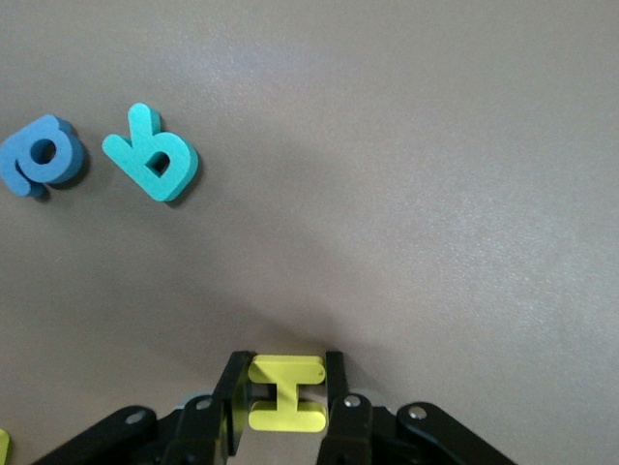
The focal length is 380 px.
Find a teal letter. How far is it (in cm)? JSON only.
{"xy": [151, 153], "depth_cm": 14.6}
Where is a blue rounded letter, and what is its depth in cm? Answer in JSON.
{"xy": [38, 156], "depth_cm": 15.3}
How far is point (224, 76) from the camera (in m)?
0.151
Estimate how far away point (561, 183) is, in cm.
14.6
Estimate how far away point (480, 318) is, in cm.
15.1
